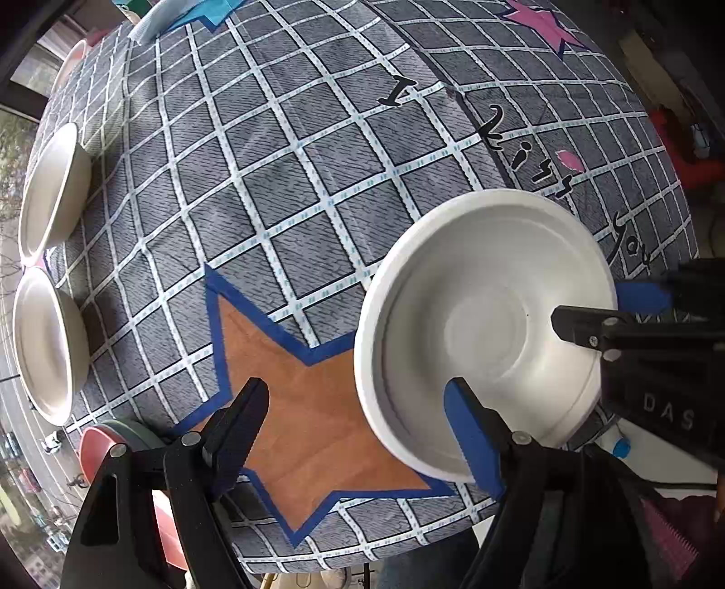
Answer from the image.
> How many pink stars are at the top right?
Just one.
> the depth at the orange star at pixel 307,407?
5.6 in
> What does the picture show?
Black grippers are around a white bowl on a dark grid-patterned cloth decorated with stars, with more bowls along the edge.
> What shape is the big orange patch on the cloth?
It is a star with a blue border.
